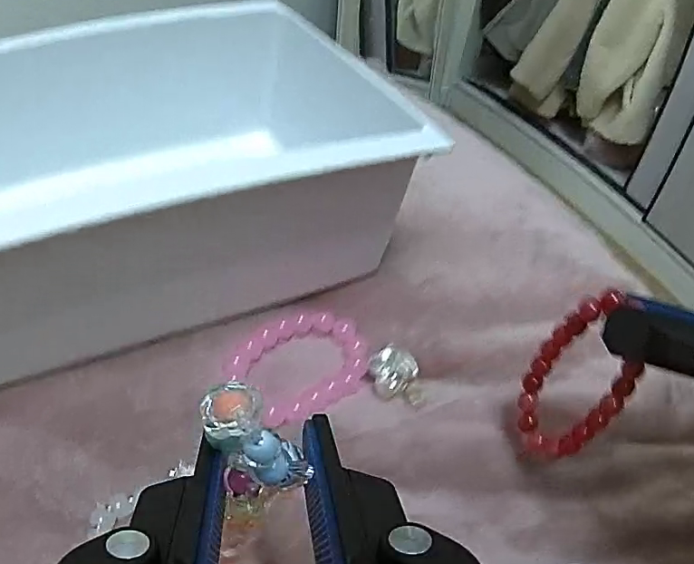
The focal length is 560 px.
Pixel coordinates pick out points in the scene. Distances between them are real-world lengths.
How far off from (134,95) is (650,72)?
1.40 meters

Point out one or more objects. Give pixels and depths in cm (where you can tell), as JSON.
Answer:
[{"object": "pink bead bracelet", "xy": [301, 363]}, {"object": "red bracelet", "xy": [577, 376]}, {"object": "white bin", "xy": [106, 254], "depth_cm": 19.0}, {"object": "silver ring", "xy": [393, 369]}, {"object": "multicoloured bead bracelet", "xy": [251, 462]}]

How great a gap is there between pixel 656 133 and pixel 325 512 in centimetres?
150.0

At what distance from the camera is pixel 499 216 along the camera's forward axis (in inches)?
13.45

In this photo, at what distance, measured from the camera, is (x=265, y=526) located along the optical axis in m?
0.20

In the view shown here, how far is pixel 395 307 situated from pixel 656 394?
0.16 metres

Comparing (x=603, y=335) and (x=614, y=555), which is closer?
(x=603, y=335)

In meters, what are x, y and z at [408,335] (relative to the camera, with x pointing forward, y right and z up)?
(0.287, 0.032, -0.028)

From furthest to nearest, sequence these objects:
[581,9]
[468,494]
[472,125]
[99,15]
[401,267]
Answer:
[472,125], [581,9], [99,15], [401,267], [468,494]

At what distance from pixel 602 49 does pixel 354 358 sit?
4.673ft

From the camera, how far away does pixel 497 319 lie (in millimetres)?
297

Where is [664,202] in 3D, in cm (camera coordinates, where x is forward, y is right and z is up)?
(130.2, 85.5, 21.1)

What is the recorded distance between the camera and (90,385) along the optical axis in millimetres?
229

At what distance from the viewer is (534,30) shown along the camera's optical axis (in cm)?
144.2

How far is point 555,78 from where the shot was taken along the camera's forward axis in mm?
1448

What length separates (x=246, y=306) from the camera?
268 millimetres

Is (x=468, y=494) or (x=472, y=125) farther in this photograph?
(x=472, y=125)

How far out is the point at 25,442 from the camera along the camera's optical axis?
0.664ft
